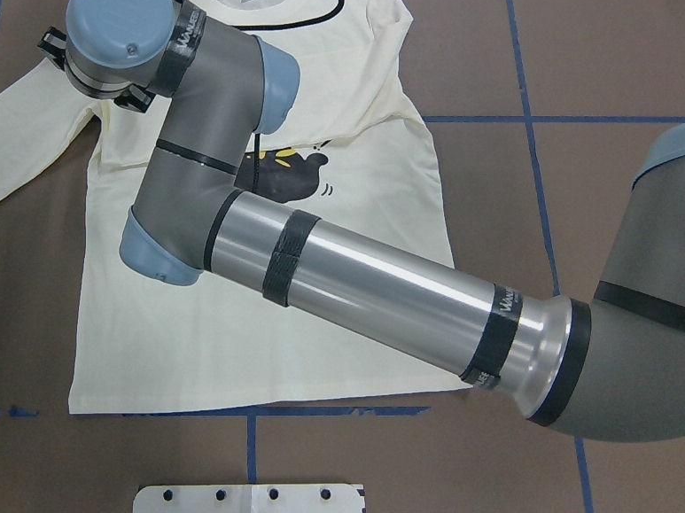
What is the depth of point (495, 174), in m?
0.875
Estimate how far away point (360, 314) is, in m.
0.472
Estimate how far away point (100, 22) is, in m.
0.449
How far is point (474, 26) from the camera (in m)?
0.970
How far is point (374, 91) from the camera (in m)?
0.894
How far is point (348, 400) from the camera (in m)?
0.762
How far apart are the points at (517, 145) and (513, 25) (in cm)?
21.1
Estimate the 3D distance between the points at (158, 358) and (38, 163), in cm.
32.1
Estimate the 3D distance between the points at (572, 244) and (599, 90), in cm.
25.4
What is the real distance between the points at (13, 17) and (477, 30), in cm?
71.8
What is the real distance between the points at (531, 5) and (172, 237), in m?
0.760
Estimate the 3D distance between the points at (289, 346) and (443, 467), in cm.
23.0
